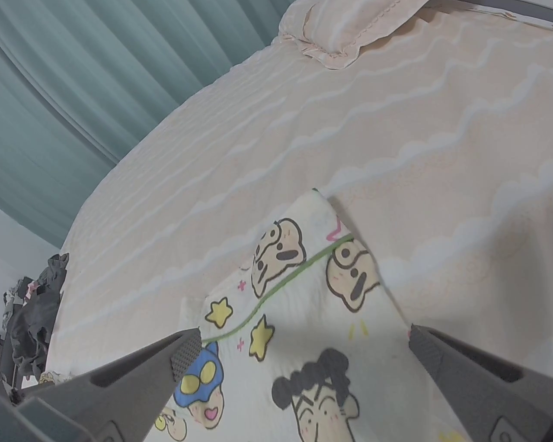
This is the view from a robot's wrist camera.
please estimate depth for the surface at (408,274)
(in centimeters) 10.6 cm
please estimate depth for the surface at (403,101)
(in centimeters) 17.9 cm
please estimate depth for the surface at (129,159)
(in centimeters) 92.2 cm
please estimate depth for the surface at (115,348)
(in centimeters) 21.6 cm
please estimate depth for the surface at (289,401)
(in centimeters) 9.3 cm
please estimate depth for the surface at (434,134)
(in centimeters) 14.2 cm
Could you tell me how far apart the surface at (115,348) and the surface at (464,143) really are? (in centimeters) 40.2 cm
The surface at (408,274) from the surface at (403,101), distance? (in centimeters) 17.0 cm
